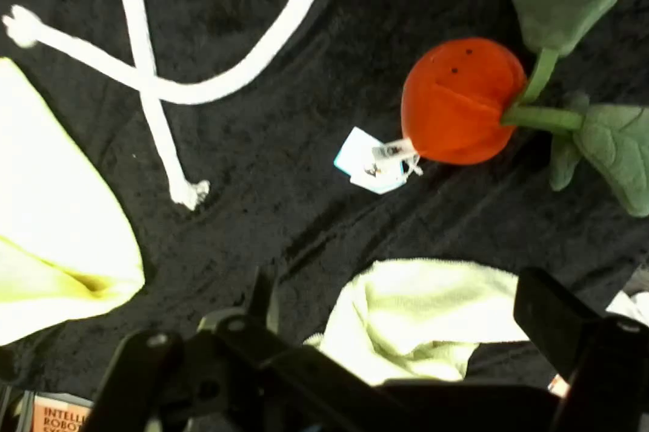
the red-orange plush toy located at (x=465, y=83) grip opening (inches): 2.4
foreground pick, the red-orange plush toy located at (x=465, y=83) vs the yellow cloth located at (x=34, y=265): red-orange plush toy
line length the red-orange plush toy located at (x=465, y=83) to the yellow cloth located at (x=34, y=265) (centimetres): 35.2
